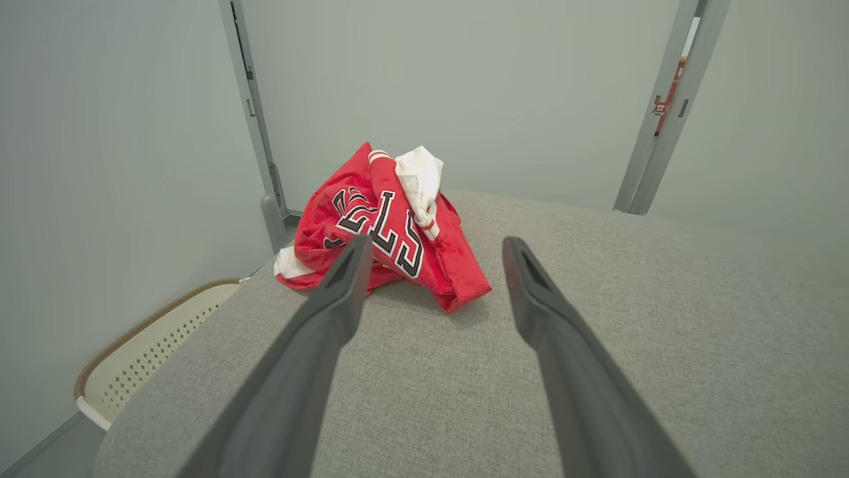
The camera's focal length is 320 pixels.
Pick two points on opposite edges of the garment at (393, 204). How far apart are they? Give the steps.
Physical size ≈ 13.5 cm
Edge pixels: (381, 285), (401, 156)
Apparent size = √((401 − 381)² + (285 − 156)²) = 131 px
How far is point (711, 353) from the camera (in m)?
0.254
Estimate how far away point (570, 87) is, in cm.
65.9
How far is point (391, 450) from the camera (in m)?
0.207
